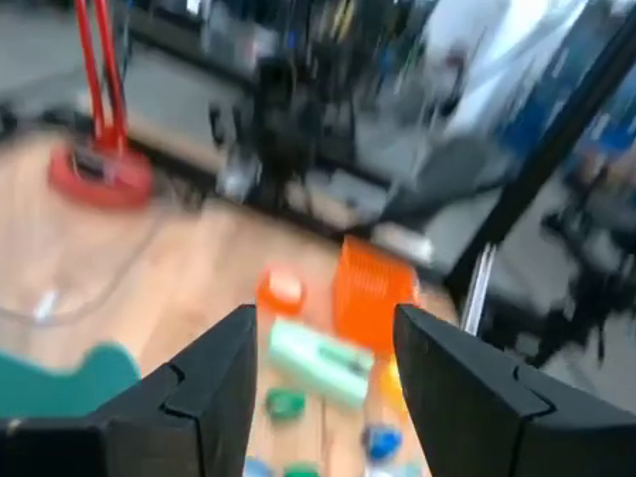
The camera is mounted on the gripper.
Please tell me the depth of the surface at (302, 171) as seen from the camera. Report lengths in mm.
Somewhere near 741 millimetres.

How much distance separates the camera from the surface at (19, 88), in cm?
Approximately 255.5 centimetres.

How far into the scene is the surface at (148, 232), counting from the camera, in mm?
Depth: 571 millimetres.

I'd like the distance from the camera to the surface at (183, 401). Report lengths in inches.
Close to 2.4 inches.

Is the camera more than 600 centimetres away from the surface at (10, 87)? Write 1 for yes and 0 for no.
0

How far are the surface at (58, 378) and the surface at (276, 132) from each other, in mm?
It's about 371 millimetres.

